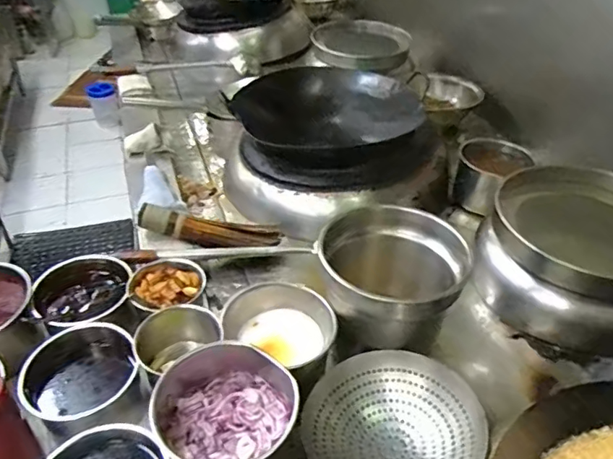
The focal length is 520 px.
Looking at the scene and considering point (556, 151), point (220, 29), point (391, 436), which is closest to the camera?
point (391, 436)

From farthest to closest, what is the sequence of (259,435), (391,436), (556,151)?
(556,151) → (391,436) → (259,435)

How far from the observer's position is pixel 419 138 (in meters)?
1.163

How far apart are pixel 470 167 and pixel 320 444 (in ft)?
2.384

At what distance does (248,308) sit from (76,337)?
0.263m

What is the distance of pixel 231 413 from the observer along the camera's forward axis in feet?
2.248

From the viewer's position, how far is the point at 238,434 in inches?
26.41

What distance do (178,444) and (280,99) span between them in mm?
923

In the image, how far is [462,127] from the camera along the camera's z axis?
154.6cm

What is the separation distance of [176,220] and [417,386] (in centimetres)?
54.4

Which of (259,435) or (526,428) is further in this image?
(259,435)

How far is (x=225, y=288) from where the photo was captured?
40.57 inches

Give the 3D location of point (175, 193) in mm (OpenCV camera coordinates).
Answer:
(-309, -86, 1216)

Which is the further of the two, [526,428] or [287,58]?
[287,58]

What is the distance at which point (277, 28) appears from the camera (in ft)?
6.103

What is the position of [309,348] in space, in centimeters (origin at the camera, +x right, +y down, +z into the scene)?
(0.4, 19.7, 84.9)

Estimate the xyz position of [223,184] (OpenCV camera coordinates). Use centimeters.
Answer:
(-19.8, -10.7, 122.3)

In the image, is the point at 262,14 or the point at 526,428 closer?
the point at 526,428

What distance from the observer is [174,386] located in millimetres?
725

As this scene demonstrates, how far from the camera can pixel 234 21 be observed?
1.897 m

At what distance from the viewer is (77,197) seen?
2.679m

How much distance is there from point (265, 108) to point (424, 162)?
0.454 meters

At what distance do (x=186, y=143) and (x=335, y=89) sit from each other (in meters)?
0.431
